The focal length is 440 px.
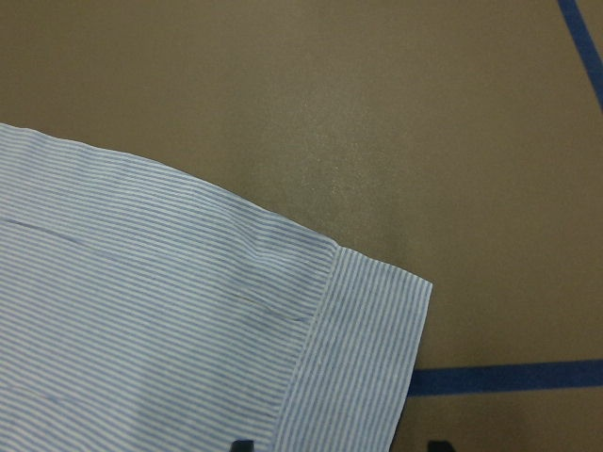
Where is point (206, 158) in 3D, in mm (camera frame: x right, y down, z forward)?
(-50, -34, 226)

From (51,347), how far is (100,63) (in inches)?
6.51

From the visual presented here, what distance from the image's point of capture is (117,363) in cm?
18.6

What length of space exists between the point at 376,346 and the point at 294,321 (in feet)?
0.12

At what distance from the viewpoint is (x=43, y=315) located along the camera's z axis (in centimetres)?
19.8

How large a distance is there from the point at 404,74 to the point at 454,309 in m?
0.13

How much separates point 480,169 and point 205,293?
14.3cm

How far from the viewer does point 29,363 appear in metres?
0.19

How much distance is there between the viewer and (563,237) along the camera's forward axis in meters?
0.19

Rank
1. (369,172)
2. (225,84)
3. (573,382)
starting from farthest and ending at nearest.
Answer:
(225,84) > (369,172) > (573,382)

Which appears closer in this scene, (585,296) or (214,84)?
(585,296)

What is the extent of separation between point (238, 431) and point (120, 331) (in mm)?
68

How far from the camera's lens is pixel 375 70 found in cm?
24.1

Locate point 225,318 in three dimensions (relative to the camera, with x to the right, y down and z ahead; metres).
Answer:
(-0.034, 0.041, 0.191)

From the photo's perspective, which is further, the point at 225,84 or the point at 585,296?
the point at 225,84

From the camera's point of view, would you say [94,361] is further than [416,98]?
No

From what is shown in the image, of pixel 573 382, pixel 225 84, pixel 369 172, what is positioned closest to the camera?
pixel 573 382

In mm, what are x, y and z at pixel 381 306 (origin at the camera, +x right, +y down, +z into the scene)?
(34, 35, 188)

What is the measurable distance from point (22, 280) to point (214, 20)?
181 mm

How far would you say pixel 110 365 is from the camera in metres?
0.19

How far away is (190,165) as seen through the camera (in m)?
0.23

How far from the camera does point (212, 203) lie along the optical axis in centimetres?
21.3

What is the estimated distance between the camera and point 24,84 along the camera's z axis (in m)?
0.26
